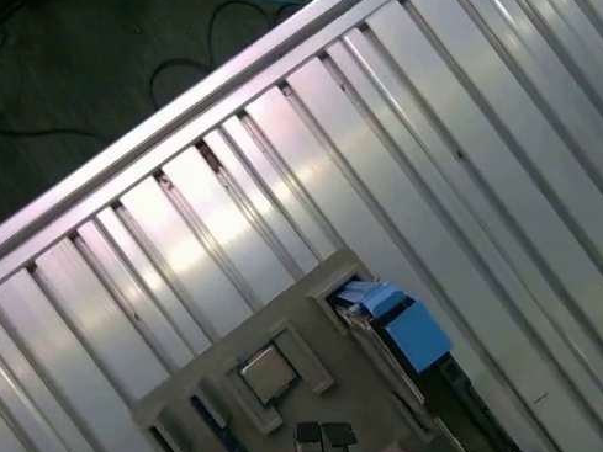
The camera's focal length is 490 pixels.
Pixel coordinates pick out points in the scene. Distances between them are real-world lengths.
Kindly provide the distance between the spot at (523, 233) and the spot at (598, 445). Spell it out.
eighteen centimetres
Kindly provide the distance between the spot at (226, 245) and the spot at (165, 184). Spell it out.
seven centimetres
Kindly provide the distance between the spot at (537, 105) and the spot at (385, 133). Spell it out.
thirteen centimetres
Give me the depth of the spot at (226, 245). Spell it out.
thirty-eight centimetres
